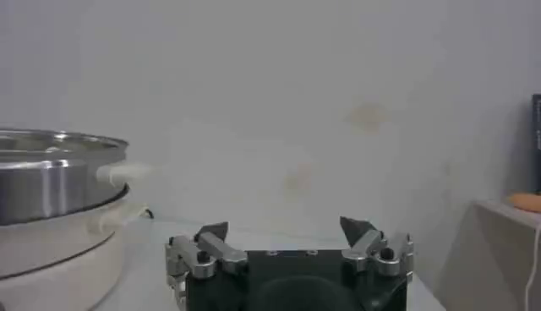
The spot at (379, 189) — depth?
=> 26.6 inches
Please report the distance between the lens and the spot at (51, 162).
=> 11.4 inches
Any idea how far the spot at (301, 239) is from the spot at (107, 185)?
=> 18.1 inches
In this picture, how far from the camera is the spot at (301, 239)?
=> 26.7 inches
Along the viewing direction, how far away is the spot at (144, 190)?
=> 27.9 inches
